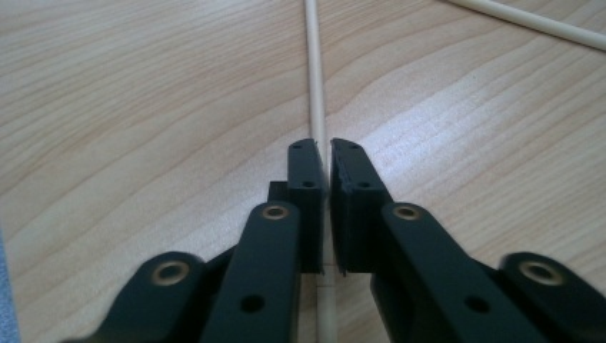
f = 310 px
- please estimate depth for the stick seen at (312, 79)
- approx. 13.4 centimetres
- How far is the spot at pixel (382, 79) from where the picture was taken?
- approx. 13.6 centimetres
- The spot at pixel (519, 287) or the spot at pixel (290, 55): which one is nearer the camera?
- the spot at pixel (519, 287)
